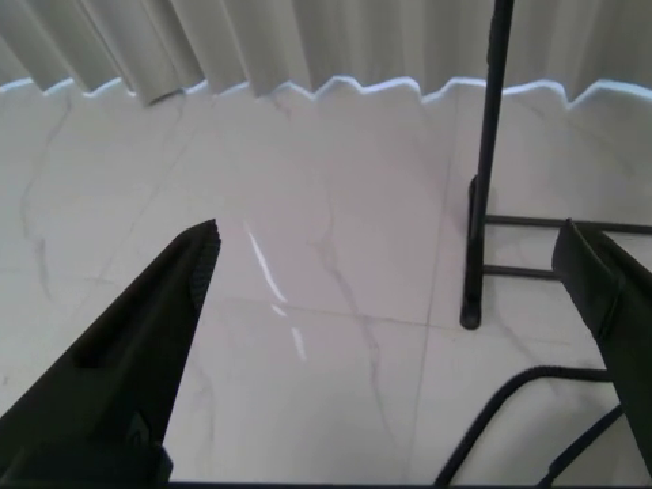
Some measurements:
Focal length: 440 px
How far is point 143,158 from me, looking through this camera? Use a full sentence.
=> Along the camera's viewing axis, point 143,158 is 134.2 cm out.
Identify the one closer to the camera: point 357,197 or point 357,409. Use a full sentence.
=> Between point 357,197 and point 357,409, the one closer to the camera is point 357,409.
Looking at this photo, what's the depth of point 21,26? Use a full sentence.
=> Seen from the camera, point 21,26 lies at a depth of 151.5 cm.
